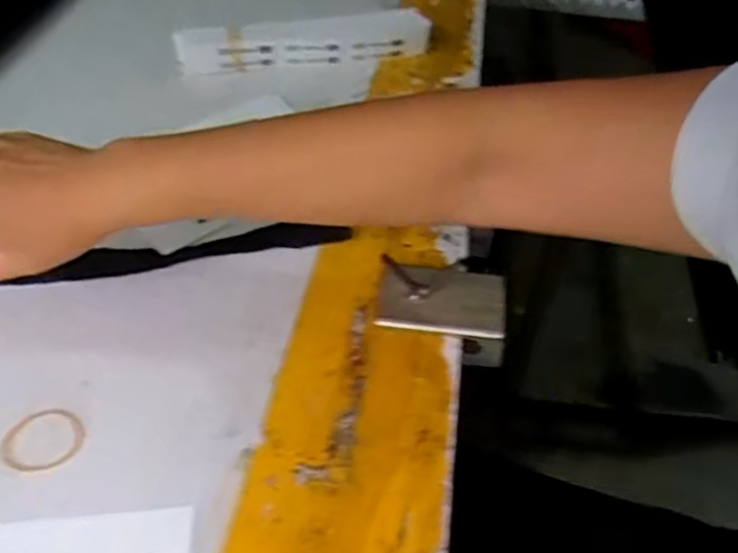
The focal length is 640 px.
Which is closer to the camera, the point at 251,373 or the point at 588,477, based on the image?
the point at 251,373

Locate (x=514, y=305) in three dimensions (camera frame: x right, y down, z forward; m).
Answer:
(0.298, 0.059, 1.303)

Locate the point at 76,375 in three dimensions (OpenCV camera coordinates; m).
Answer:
(-0.175, 0.059, 0.397)

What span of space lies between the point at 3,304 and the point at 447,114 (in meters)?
0.305

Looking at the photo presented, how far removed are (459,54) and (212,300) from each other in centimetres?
36.9

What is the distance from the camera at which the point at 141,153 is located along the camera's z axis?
370mm

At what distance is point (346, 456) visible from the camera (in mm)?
362

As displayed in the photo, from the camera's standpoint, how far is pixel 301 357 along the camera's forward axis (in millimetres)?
405

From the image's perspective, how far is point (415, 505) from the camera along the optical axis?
341 millimetres

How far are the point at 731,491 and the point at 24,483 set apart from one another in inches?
43.04

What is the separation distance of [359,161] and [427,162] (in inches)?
1.40

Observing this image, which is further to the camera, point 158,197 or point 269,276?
point 269,276

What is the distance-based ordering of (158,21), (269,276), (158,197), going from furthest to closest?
(158,21), (269,276), (158,197)

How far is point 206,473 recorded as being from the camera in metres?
0.351

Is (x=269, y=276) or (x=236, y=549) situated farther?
(x=269, y=276)

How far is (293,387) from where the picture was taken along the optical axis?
39.1cm

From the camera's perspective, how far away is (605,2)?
41.81 inches

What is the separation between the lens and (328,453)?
0.364m

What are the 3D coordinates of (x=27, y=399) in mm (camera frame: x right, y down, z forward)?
(-198, 71, 386)

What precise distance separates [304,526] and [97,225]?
203mm

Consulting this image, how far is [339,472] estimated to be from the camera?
35.5 centimetres

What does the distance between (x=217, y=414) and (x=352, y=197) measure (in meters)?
0.147

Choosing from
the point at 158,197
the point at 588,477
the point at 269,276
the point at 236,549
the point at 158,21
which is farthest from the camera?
the point at 588,477
